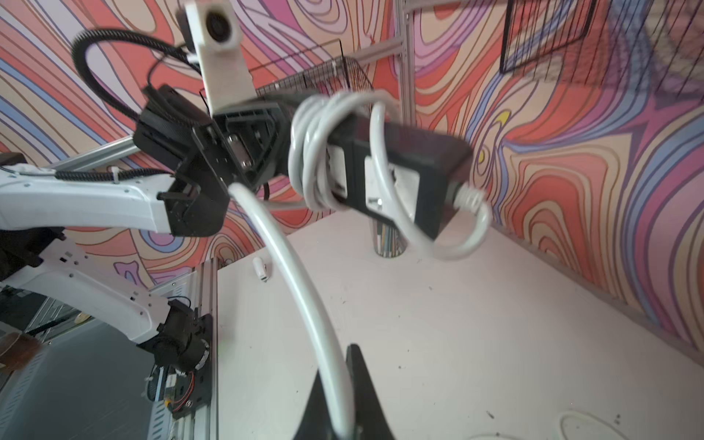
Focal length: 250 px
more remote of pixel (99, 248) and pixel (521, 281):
Pixel (99, 248).
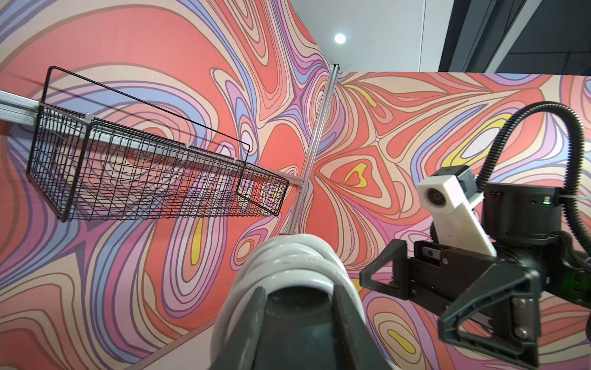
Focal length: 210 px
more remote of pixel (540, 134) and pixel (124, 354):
Pixel (540, 134).
